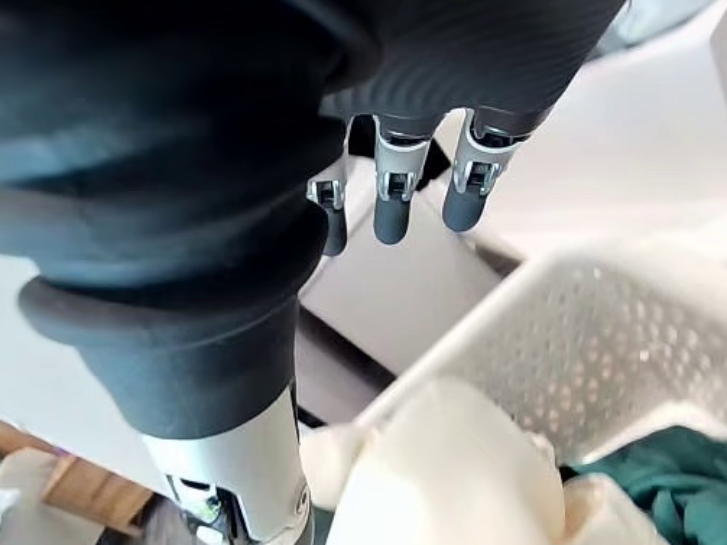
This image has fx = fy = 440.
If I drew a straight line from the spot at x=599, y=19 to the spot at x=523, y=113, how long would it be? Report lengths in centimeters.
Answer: It's about 2.8cm.
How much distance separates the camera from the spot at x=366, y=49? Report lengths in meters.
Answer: 0.060m.
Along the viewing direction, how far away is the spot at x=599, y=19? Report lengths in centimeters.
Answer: Close to 7.6cm.
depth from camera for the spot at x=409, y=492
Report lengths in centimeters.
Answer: I'd say 15.3cm.
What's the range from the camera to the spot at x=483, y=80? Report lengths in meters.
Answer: Estimated at 0.083m.
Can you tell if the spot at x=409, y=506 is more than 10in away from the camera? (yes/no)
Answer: no
